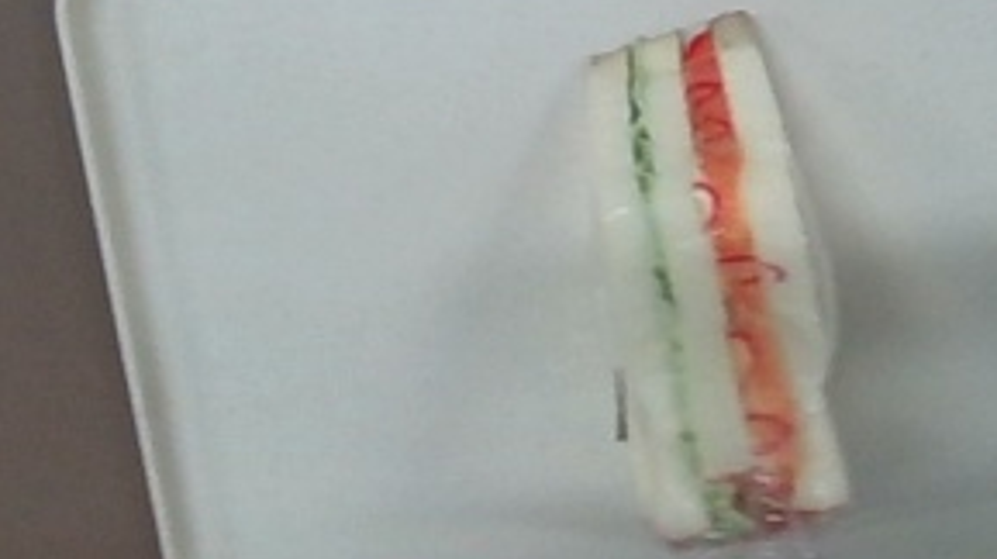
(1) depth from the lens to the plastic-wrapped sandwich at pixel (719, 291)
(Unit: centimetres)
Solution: I'd say 32.5 centimetres.
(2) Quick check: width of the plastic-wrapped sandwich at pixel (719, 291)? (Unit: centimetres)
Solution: Close to 5.1 centimetres.
